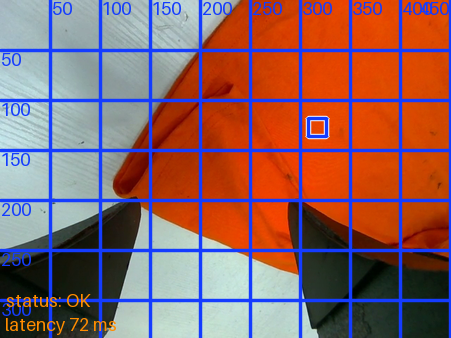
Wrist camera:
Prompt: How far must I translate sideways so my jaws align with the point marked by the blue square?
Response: Best guess: 92 mm right.

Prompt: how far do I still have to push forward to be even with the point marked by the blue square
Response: I'd say 120 mm.

